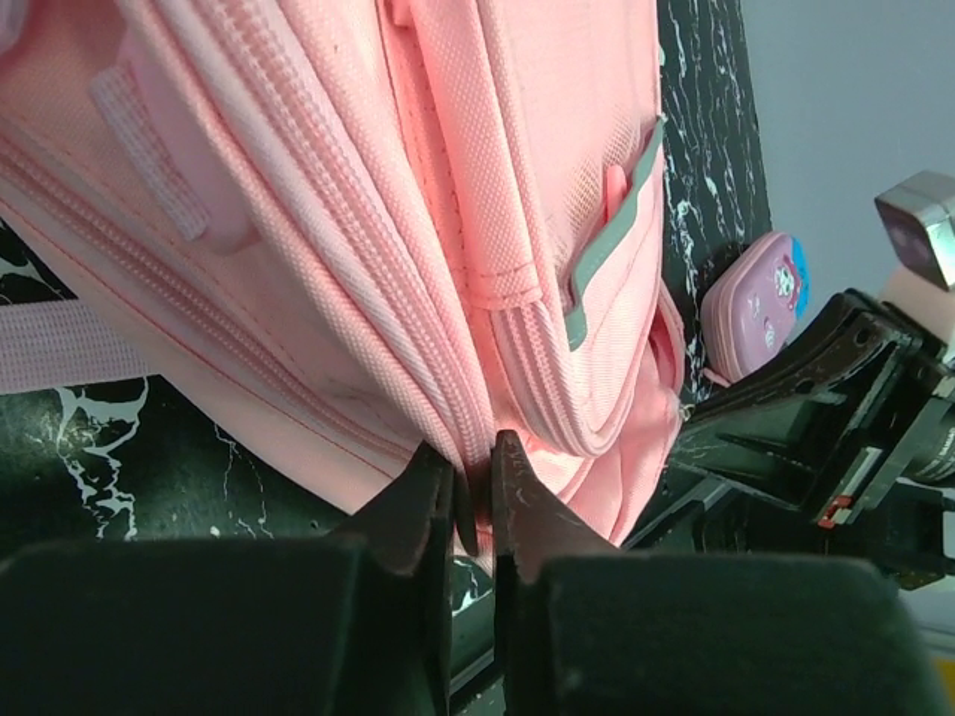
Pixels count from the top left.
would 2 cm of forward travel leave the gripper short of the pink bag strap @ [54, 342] Yep
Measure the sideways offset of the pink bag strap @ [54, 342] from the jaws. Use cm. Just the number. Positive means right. -12.6
